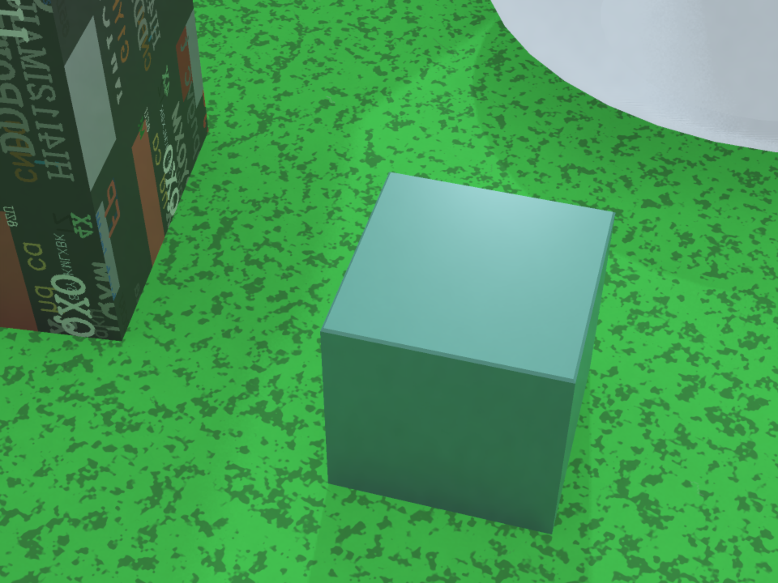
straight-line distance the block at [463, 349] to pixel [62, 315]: 0.12 metres
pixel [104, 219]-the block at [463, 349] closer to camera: the block at [463, 349]
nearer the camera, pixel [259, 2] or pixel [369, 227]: pixel [369, 227]
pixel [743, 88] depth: 0.40 metres
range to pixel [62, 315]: 0.33 metres
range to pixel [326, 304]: 0.34 metres
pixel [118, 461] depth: 0.30 metres
